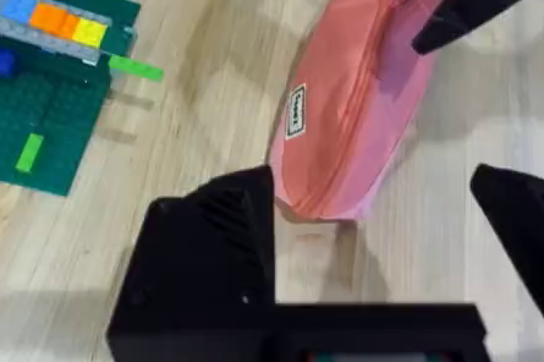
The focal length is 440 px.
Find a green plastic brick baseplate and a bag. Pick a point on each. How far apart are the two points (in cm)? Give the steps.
Green plastic brick baseplate: at (44, 103), depth ~ 29.9 cm
Bag: at (358, 84), depth ~ 27.1 cm
Gap across the image ~ 20.6 cm
Depth gap = 29.9 - 27.1 = 2.8 cm
Total distance = sqrt(gap across the image**2 + depth gap**2) = sqrt(20.6**2 + 2.8**2) = 20.8 cm
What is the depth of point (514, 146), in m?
0.40
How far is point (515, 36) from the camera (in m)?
0.45
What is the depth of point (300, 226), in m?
0.32
